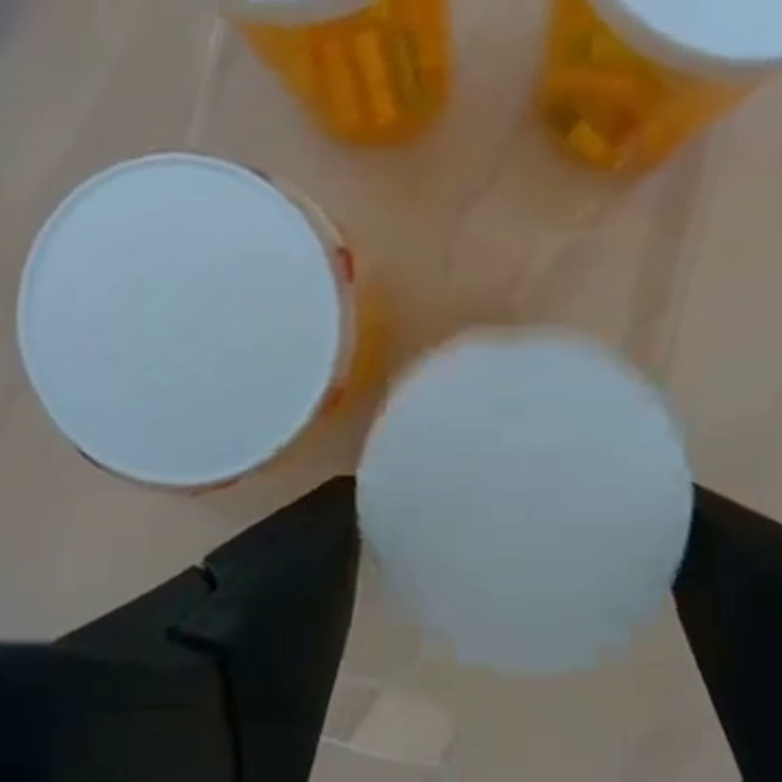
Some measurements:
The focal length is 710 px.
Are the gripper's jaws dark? Yes, the gripper's jaws are black or very dark.
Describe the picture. A dark gripper is around a white-topped round container on a light surface, with another white-topped container and two orange see-through bottles nearby.
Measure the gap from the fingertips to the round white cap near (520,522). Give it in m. 0.011 meters
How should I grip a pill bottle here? Gently, by its sides
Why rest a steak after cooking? To help it keep its juices
